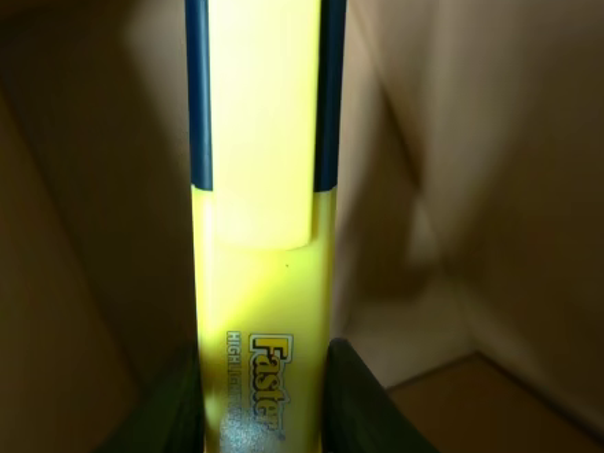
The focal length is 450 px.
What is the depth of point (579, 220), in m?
0.10
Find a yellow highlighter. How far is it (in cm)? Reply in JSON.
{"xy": [265, 14], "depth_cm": 5.9}
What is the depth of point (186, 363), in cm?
8.0
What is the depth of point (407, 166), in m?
0.17
